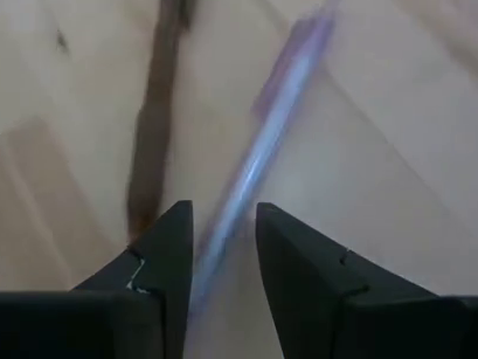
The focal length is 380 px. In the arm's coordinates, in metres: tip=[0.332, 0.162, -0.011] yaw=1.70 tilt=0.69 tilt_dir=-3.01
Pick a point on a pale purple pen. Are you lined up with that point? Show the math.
Pale purple pen: pixel (264, 154)
Going straight down, the gripper lands at: (224, 220)
Offset right in the image ≈ 0.014 m
Offset up in the image ≈ 0.021 m
Image right, in the arm's axes = (cos(yaw), sin(yaw)) = (cos(1.70), sin(1.70)) = (-0.129, 0.992)
Image up, in the arm's axes = (-sin(yaw), cos(yaw)) = (-0.992, -0.129)
Move = offset right · image right + offset up · image up = 0.014 · (-0.129, 0.992) + 0.021 · (-0.992, -0.129) = (-0.023, 0.011) m
New position = tip + move = (0.332, 0.162) + (-0.023, 0.011) = (0.309, 0.173) m
Length of the move = √((-0.023)² + 0.011²) = 0.025 m
Lined up (within 0.02 m)? 0.025 ≥ 0.02, so no
